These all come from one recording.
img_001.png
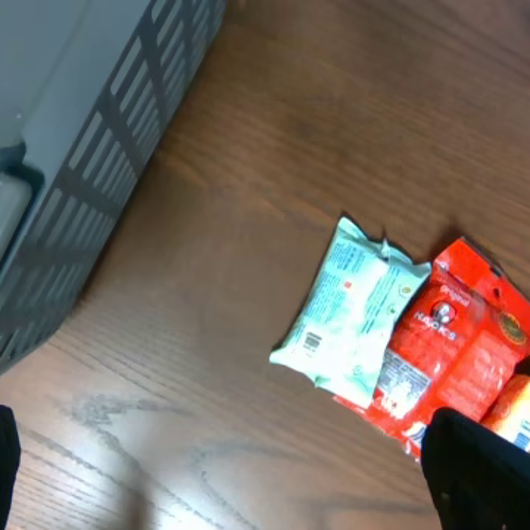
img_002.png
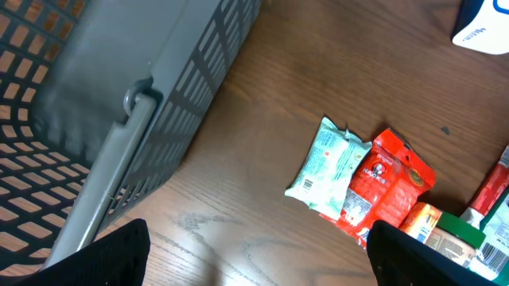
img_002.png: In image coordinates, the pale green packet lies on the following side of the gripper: right.
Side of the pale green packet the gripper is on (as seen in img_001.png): left
